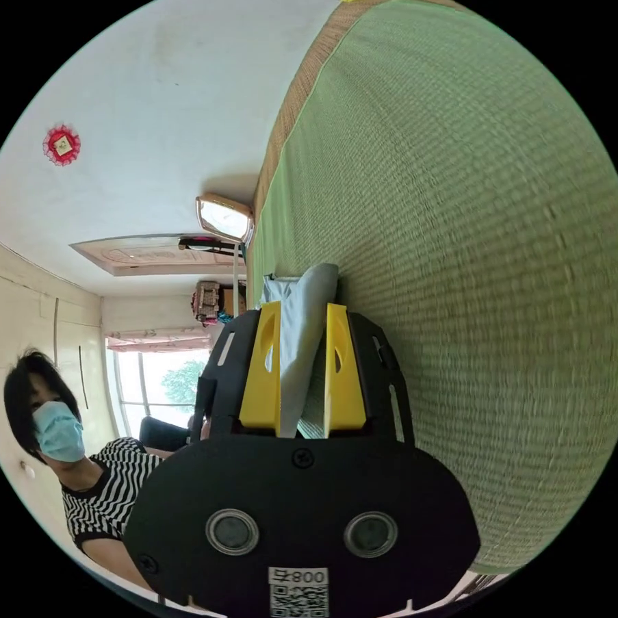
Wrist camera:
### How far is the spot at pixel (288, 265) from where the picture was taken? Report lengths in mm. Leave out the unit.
455

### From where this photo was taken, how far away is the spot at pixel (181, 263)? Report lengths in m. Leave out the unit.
2.108

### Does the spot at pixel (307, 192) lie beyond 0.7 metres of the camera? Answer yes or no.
No

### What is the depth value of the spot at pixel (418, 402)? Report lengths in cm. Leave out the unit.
12.3

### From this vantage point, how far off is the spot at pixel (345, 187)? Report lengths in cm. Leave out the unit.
21.8

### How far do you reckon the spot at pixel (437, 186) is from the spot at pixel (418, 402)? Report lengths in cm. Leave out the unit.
16.0

